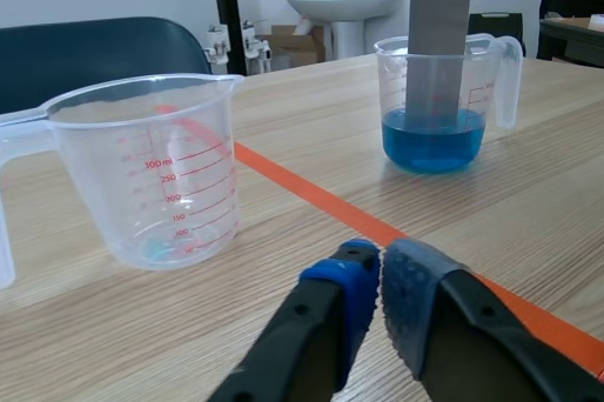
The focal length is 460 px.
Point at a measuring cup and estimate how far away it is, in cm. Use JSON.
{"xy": [142, 143], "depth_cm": 19.9}
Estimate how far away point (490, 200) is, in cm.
31.1
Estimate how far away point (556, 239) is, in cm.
26.8
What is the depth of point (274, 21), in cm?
242.1
